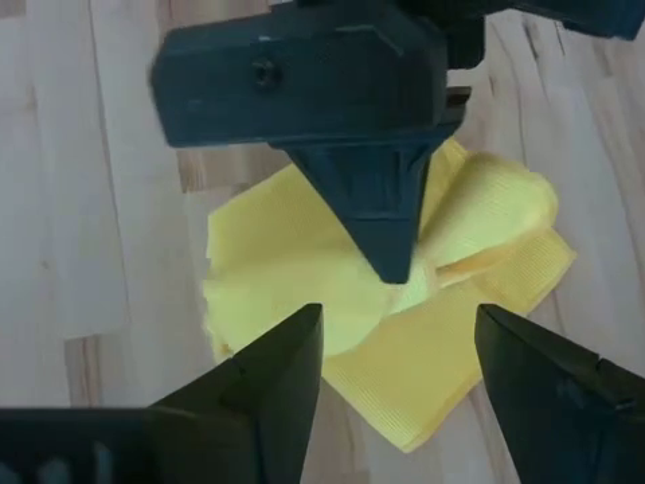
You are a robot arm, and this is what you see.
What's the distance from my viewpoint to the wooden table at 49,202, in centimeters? Depth: 30.0 cm.
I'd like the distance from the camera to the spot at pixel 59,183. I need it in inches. It's 11.9 in away.
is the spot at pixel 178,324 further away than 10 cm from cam Yep.
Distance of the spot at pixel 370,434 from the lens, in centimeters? 26.9 cm.
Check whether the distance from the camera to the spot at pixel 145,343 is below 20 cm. Nope.
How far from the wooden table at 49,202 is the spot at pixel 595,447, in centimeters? About 33.0 cm.
